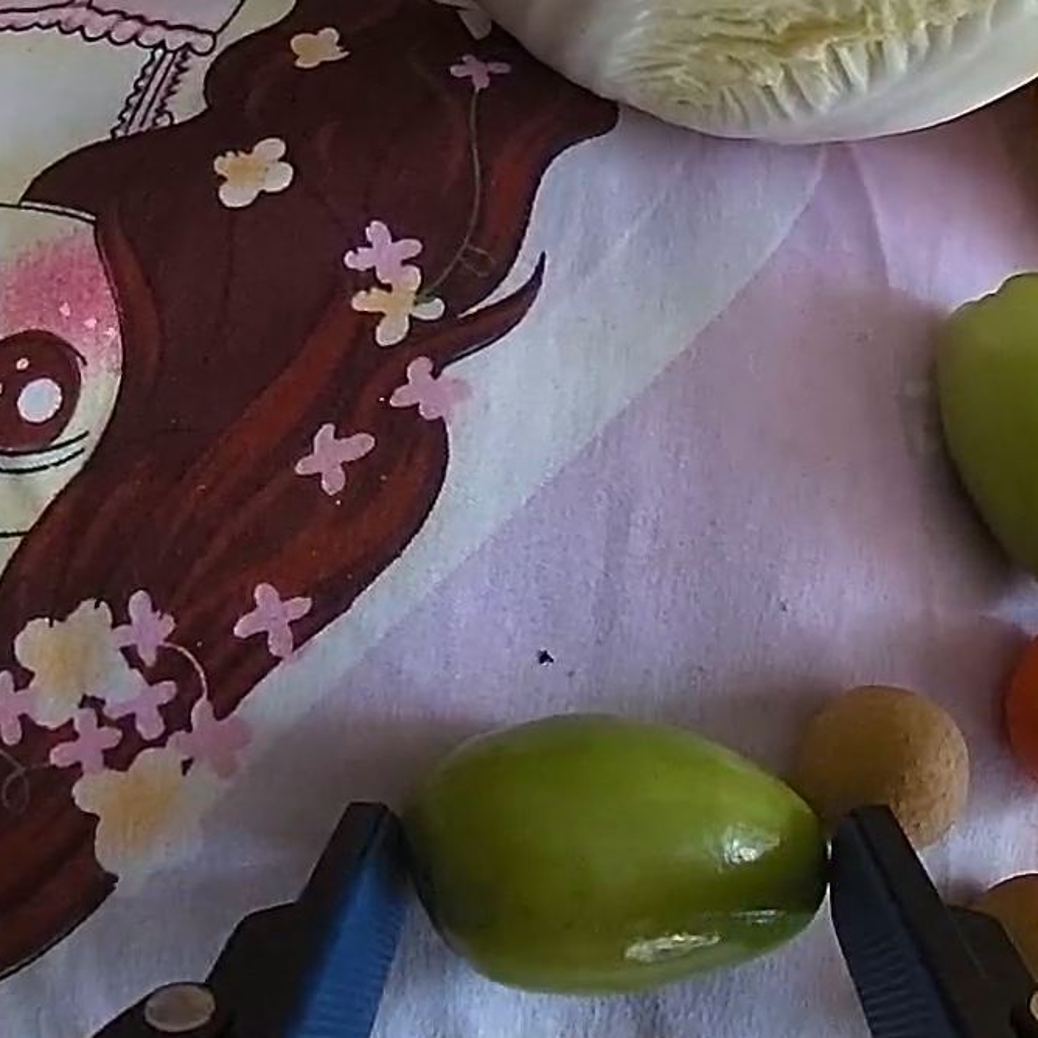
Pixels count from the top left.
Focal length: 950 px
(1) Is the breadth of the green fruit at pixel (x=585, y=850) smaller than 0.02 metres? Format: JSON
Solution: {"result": false}
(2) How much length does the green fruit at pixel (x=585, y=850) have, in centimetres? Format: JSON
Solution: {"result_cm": 4.8}
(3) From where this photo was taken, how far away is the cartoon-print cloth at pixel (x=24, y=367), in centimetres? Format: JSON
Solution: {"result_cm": 12.0}
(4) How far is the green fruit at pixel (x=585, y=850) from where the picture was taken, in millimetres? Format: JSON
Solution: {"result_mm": 104}
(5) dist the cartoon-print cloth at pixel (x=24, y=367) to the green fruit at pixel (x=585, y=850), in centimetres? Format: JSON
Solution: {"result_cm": 10.6}
